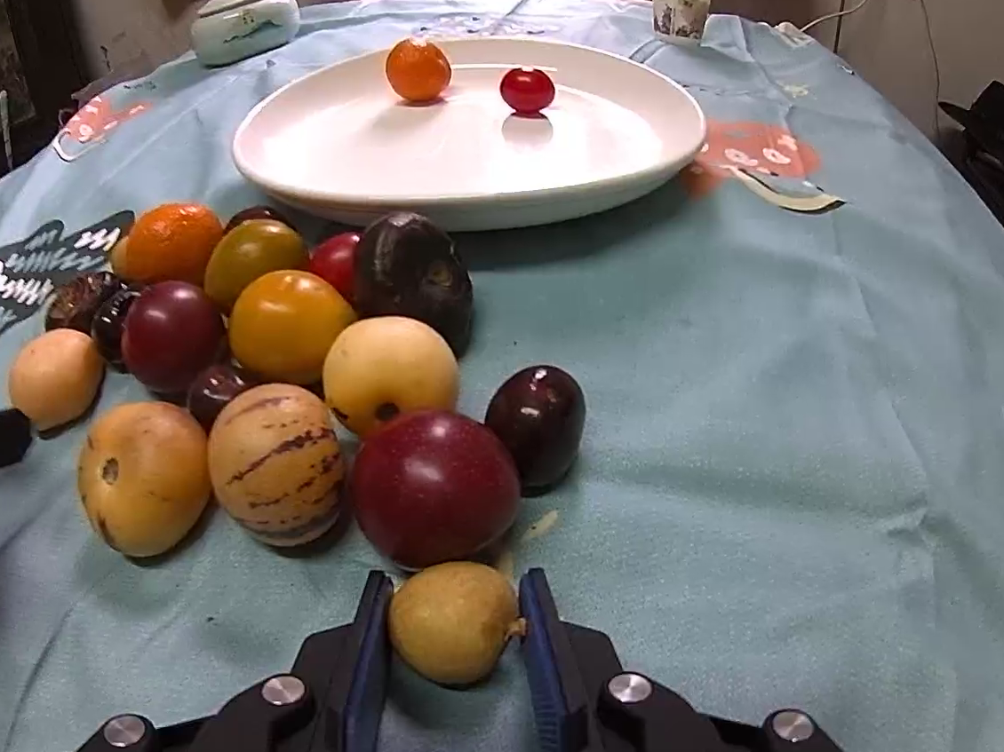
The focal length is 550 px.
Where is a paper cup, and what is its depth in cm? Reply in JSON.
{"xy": [680, 22], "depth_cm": 40.4}
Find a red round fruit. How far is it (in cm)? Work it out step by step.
Position in the image: (433, 479)
Opposite edges: (354, 504), (515, 467)
Apparent size = √((515 − 354)² + (504 − 467)²) = 165 px
Real size ≈ 3.8 cm
Distance = focal length × real size / apparent size = 550 × 3.8 / 165 = 12.7 cm
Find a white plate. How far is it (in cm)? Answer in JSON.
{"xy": [334, 143], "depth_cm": 28.0}
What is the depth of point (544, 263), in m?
0.209
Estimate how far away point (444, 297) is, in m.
0.171
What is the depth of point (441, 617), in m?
0.105
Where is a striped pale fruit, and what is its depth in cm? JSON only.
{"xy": [275, 459], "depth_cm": 12.2}
